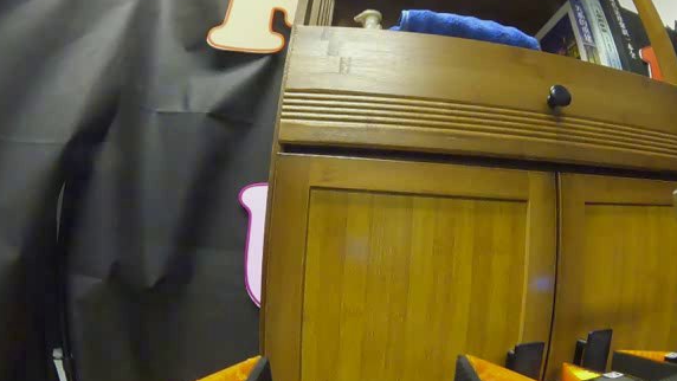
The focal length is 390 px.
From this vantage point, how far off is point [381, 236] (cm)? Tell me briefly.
By my estimate, point [381, 236] is 32.6 centimetres from the camera.
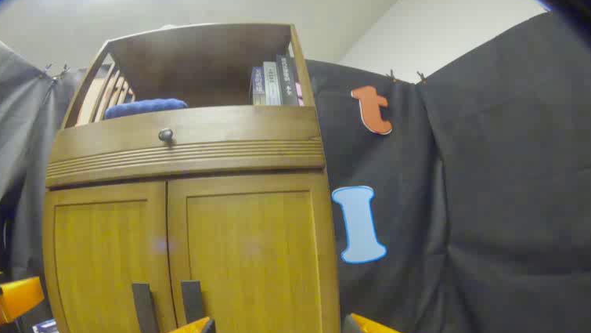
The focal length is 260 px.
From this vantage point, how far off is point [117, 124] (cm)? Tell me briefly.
By my estimate, point [117, 124] is 38.7 centimetres from the camera.
